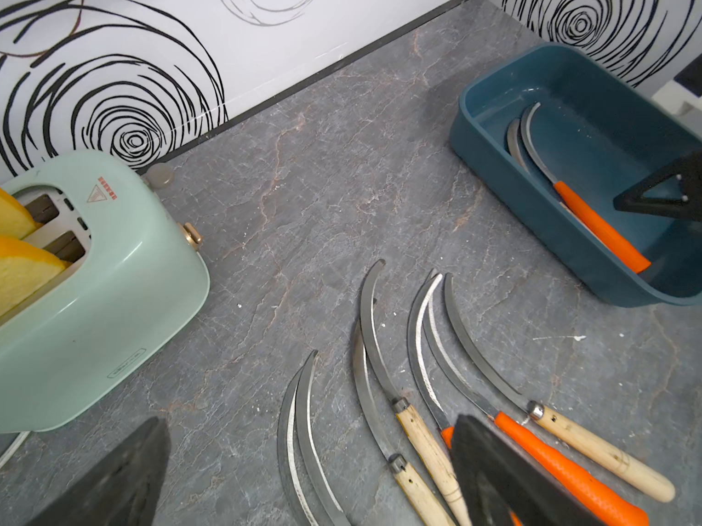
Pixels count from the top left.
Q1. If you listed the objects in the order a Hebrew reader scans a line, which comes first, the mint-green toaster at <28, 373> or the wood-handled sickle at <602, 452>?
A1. The wood-handled sickle

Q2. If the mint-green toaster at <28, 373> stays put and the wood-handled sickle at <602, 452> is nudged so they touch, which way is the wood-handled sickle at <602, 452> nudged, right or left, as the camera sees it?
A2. Left

